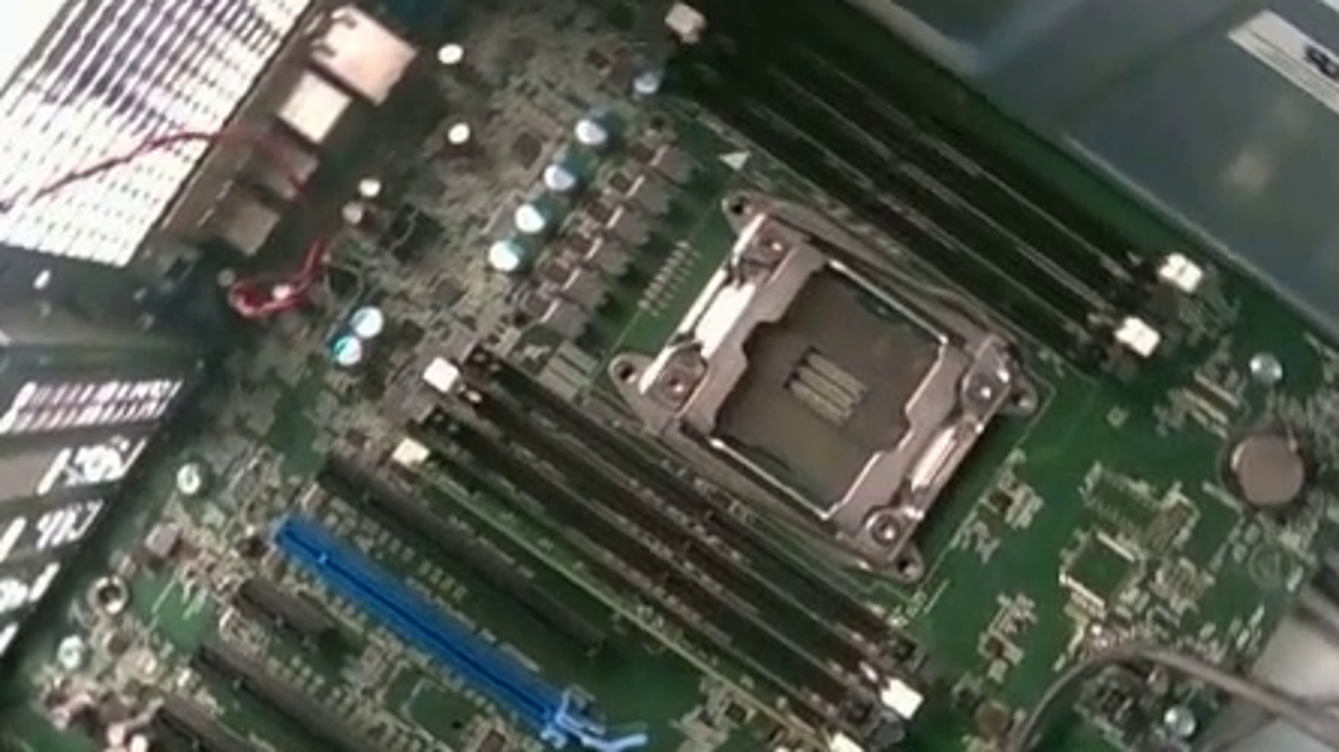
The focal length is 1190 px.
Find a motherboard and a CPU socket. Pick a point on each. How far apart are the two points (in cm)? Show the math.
Motherboard: pixel (720, 404), depth ≈ 32.2 cm
CPU socket: pixel (819, 386), depth ≈ 32.9 cm
Difference across the image ≈ 2.8 cm
Depth difference = 32.9 - 32.2 = 0.7 cm
Distance = √(difference across the image² + depth difference²) = √(2.8² + 0.7²) = 2.9 cm
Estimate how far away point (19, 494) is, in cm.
26.9
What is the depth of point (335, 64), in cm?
30.3
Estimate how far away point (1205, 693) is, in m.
0.327
